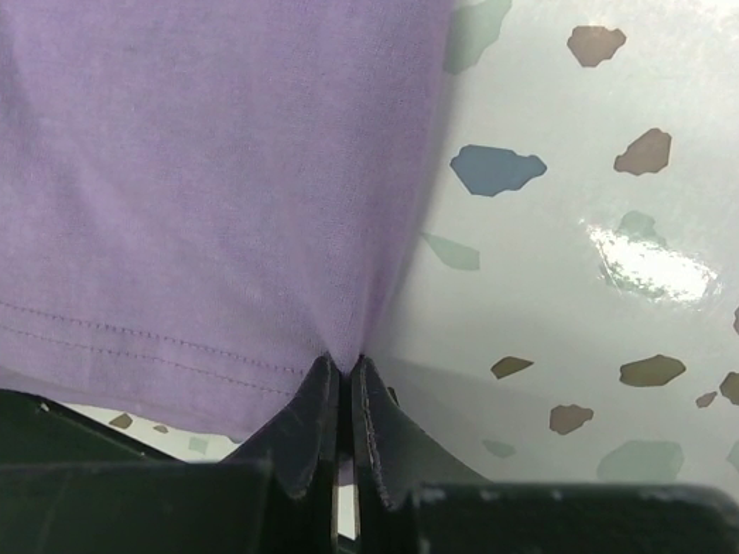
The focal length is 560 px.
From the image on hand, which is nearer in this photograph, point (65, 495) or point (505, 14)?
point (65, 495)

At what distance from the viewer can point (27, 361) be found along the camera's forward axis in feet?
0.540

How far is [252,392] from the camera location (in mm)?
155

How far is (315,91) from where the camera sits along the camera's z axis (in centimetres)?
12.5

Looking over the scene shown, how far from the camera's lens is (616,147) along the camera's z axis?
11.7 cm

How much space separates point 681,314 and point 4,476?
0.131 meters

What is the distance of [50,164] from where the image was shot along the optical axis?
14.5 cm

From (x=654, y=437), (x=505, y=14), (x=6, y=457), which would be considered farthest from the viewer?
(x=6, y=457)

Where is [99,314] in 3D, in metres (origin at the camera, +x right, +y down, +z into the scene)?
(-0.078, 0.011, 0.157)

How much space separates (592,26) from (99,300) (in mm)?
140

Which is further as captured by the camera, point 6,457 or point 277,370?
point 6,457

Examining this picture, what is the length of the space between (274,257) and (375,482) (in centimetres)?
8.1

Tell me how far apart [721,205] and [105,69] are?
5.57 inches

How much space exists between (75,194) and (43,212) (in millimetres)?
12

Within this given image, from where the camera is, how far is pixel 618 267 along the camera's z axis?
125mm

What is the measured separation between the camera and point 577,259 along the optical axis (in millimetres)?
127

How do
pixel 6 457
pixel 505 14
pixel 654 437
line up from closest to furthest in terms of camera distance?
pixel 505 14, pixel 654 437, pixel 6 457

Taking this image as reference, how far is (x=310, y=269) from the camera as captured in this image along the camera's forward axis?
13.8cm

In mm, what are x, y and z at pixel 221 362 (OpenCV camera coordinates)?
(-42, 24, 155)

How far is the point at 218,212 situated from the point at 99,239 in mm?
37

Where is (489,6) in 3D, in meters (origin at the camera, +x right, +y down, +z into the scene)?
(0.024, -0.054, 0.114)

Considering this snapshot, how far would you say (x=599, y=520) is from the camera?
0.031 metres

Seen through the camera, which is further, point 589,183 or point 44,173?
point 44,173
